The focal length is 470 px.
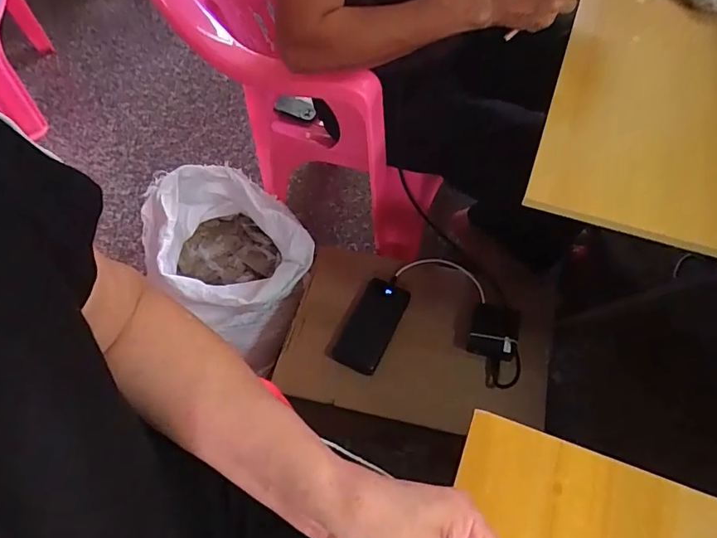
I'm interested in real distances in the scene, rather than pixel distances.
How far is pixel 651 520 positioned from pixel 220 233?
0.891 metres

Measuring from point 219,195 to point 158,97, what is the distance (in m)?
0.694

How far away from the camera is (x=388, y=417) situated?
0.731 m

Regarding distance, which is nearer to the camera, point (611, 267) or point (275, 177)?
point (611, 267)

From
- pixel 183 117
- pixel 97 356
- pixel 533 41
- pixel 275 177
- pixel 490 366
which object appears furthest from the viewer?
pixel 183 117

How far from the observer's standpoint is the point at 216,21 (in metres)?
0.700

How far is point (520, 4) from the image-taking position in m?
0.516

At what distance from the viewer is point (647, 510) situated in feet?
1.133

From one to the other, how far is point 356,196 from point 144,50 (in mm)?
934

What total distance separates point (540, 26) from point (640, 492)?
482 millimetres

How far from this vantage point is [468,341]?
2.510ft

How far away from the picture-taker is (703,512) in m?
0.344

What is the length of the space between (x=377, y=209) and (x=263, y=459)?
626 mm

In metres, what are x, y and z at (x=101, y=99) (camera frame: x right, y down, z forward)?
(-0.772, -0.508, 1.433)

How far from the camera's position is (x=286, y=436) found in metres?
0.288

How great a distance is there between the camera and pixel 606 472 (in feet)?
1.180

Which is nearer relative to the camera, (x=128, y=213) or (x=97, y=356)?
(x=97, y=356)

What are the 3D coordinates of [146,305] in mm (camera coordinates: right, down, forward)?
(-152, 26, 338)

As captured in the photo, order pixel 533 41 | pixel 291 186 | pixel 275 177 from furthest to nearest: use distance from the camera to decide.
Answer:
pixel 291 186 → pixel 275 177 → pixel 533 41

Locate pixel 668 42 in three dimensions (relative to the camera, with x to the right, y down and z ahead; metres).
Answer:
(0.401, -0.293, 0.617)

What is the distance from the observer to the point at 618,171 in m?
0.491

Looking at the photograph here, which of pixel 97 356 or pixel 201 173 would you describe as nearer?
pixel 97 356

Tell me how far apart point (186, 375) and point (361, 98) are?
45.6 centimetres
